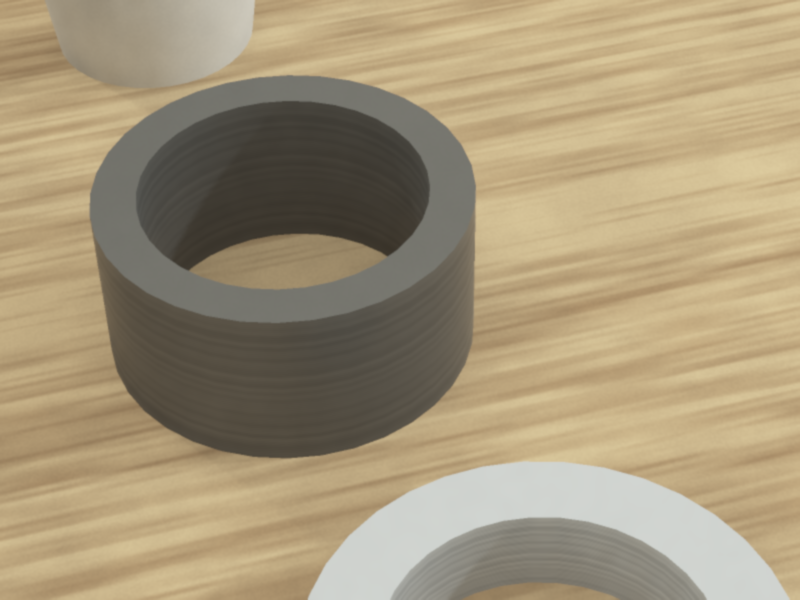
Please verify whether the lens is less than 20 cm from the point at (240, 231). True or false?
False.
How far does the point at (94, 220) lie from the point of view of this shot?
It's about 48.0 cm away.
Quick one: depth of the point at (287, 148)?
It's 52.7 cm away.
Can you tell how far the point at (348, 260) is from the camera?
Somewhere near 54.0 cm.
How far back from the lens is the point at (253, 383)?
Depth: 46.6 cm.
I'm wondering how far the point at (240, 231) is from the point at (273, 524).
It's about 10.7 cm.
